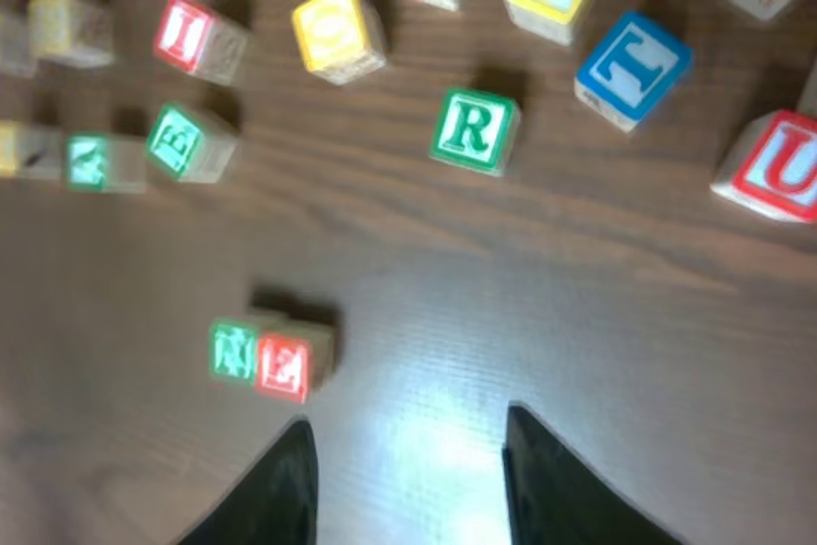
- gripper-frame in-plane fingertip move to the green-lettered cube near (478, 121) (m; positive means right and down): 0.034, -0.043
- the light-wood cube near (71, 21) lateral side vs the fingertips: left
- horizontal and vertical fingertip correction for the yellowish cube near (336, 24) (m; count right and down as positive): -0.027, -0.080
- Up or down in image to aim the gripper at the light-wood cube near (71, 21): up
